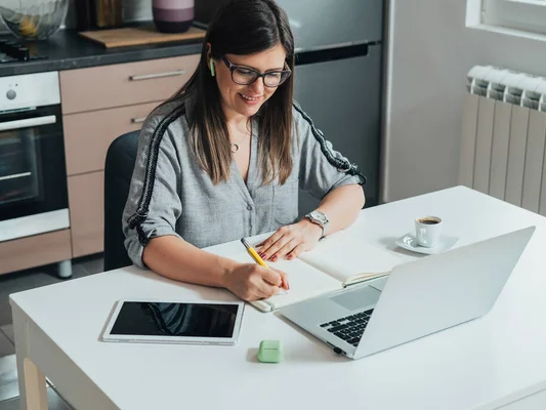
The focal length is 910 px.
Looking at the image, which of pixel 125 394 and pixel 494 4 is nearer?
pixel 125 394

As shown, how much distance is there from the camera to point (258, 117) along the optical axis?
2273 millimetres

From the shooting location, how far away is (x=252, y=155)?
7.33 ft

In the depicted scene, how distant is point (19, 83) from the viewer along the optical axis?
3273mm

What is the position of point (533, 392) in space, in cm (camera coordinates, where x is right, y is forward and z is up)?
(44, 153, -32)

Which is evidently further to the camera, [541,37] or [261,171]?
[541,37]

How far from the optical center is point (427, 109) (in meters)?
4.02

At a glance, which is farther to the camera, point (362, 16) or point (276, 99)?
point (362, 16)

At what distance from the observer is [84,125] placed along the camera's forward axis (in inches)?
137

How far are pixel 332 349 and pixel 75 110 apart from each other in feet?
6.86

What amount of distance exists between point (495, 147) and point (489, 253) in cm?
199

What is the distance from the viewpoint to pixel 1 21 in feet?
12.3

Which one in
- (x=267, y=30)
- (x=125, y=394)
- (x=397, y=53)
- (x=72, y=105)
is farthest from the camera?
(x=397, y=53)

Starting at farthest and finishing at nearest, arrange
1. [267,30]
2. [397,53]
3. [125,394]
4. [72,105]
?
[397,53] → [72,105] → [267,30] → [125,394]

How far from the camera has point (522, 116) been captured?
11.1ft

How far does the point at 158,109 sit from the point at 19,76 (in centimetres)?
129

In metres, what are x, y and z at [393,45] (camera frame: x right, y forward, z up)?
(0.55, 4.11, 0.72)

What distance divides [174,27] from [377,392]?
2531mm

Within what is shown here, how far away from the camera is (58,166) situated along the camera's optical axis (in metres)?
3.50

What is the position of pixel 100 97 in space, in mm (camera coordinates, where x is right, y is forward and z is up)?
(-661, 3476, 411)

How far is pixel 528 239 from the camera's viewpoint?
1.70 m

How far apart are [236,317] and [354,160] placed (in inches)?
101

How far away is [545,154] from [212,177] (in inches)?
65.2
